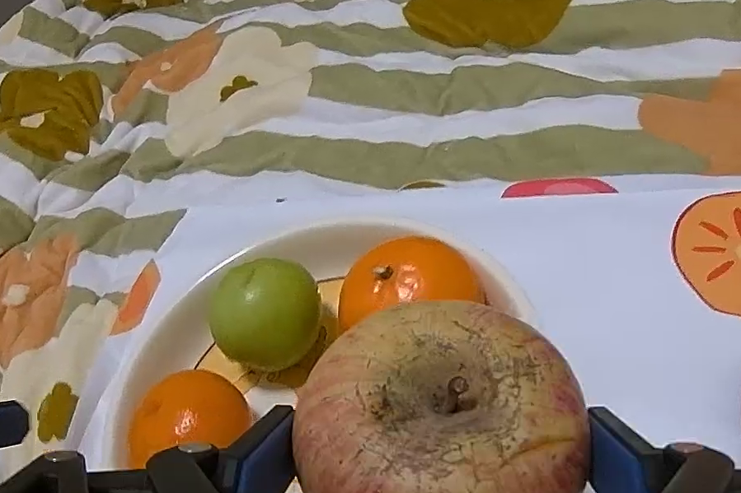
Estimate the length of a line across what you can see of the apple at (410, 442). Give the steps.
True span: about 5.9 cm
Edge pixels: (293, 442), (589, 442)
Span in the image = 589 - 293 = 296 px
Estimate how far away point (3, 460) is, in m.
0.54
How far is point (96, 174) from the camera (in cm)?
81.4
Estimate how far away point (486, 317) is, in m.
0.13
